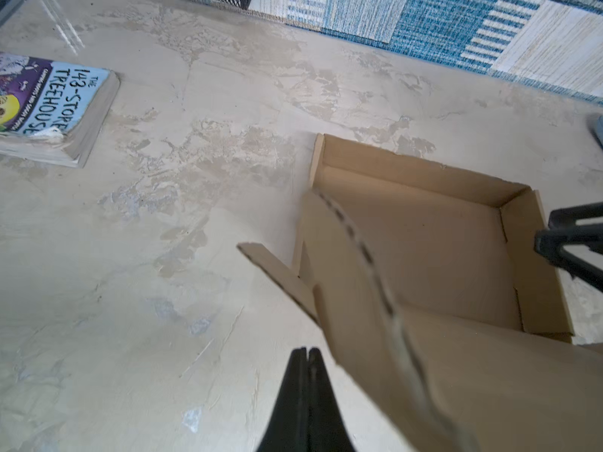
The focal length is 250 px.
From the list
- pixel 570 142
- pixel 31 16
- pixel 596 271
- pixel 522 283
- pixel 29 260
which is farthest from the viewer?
pixel 570 142

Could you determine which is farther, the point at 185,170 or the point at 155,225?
the point at 185,170

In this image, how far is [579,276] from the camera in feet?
0.533

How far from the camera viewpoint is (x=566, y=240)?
16.3 cm

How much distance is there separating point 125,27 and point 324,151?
0.359m

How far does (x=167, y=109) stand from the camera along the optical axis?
33.6 centimetres

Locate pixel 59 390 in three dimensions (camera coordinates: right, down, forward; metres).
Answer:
(-0.205, 0.131, 0.221)

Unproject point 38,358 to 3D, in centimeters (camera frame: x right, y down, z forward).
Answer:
(-22.9, 10.8, 22.6)

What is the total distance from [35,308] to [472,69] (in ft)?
2.421

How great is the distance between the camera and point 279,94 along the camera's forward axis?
1.221ft

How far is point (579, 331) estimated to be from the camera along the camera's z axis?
30.6cm

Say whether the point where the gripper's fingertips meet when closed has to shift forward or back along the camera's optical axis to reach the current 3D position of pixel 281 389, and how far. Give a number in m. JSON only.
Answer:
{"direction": "back", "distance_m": 0.021}

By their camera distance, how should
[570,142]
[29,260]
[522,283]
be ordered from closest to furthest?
[29,260], [522,283], [570,142]

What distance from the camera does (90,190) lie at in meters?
0.284

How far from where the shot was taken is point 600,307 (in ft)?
1.055

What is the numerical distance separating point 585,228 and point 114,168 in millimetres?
426

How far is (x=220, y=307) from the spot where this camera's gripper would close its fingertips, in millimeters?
186

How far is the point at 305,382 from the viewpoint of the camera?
0.247 feet

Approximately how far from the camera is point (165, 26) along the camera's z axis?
0.390 metres

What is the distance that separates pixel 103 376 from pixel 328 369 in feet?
0.665

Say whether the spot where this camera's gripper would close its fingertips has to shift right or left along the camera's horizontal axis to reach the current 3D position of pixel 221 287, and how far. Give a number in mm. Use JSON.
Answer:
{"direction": "left", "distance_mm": 84}

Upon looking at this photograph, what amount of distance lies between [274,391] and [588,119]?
68.6cm

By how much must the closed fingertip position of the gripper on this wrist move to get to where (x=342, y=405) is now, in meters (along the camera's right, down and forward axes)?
(0.038, 0.111, 0.149)

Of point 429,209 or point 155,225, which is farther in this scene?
point 429,209

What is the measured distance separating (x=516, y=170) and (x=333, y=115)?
0.977 ft

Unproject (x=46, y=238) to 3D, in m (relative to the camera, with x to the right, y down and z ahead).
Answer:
(-0.258, 0.012, 0.260)

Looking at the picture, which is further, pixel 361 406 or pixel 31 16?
pixel 31 16
